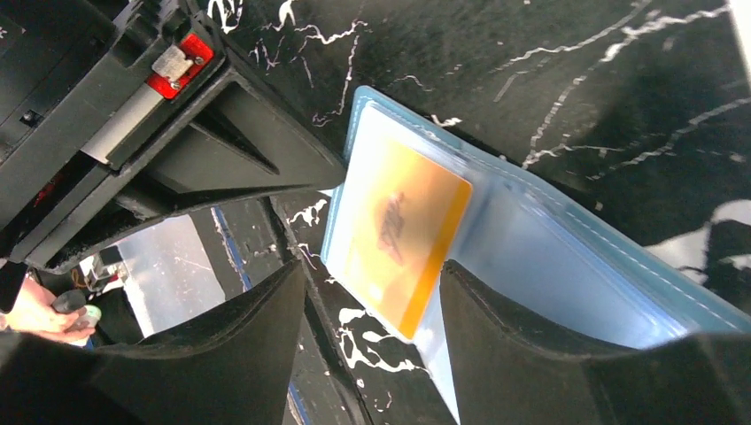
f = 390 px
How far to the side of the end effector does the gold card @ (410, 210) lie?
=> Right by 0.6 in.
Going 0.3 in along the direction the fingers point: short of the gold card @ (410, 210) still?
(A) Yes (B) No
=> (A) Yes
